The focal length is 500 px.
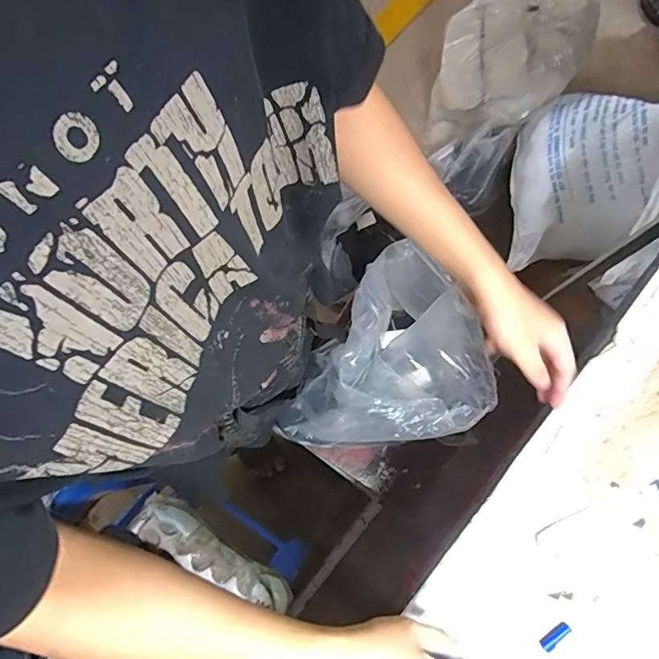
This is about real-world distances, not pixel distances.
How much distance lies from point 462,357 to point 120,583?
1.497 feet

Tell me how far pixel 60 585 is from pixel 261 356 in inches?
8.03

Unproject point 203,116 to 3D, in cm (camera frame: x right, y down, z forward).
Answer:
(-6.4, -10.8, 25.5)

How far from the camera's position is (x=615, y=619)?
1.691 feet

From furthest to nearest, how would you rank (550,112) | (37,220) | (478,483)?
(550,112) → (478,483) → (37,220)

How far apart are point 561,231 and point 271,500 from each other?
1.094 meters

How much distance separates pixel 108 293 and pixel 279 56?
0.177m

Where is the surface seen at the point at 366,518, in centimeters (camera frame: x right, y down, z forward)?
(9.4, 47.4, 125.7)

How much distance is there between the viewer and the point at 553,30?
4.379ft

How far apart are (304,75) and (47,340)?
0.726 ft

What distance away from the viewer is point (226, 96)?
0.855ft

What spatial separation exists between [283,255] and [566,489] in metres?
0.402

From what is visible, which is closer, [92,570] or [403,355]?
[92,570]

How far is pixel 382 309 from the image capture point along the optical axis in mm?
603

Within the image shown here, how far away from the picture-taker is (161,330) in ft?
0.958

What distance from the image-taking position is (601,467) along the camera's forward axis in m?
0.554

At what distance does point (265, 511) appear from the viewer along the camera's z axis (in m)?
1.479

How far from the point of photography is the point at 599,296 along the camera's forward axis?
4.640 feet

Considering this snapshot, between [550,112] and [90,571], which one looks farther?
[550,112]

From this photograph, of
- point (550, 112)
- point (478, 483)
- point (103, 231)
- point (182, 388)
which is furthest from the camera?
point (550, 112)

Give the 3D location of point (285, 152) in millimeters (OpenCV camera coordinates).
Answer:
(-32, -128, 361)

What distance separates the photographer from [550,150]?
131.4 centimetres

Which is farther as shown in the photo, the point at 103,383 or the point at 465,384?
the point at 465,384
